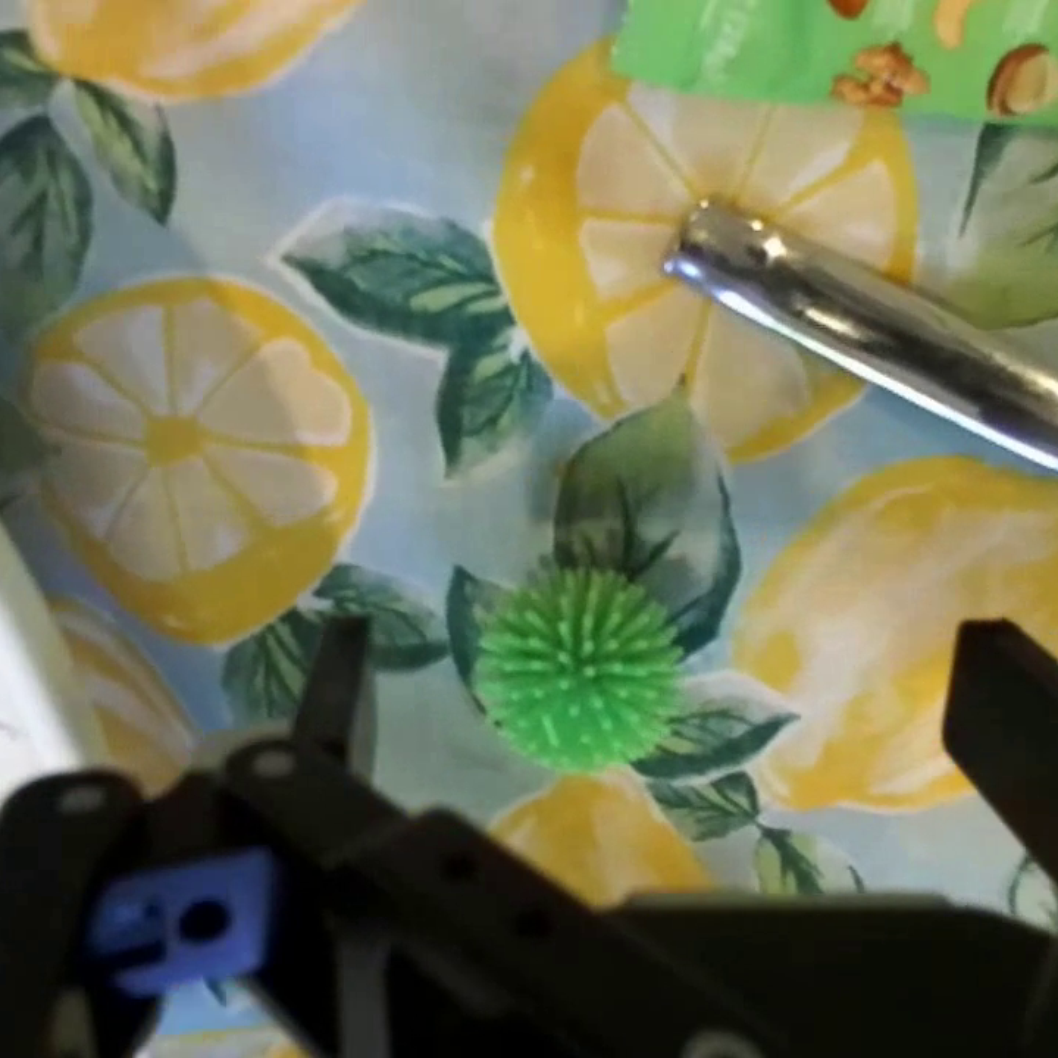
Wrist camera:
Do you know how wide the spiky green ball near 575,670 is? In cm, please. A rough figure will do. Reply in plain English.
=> Edge to edge, the spiky green ball near 575,670 spans 4 centimetres.
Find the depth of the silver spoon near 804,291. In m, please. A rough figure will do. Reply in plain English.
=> Relative to the camera, the silver spoon near 804,291 sits at a depth of 0.19 metres.
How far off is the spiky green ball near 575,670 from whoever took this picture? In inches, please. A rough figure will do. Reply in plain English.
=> The spiky green ball near 575,670 is at a depth of 8 inches.
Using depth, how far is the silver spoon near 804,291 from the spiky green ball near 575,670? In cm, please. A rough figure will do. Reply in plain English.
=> Between the silver spoon near 804,291 and the spiky green ball near 575,670, the distance is 8 centimetres.
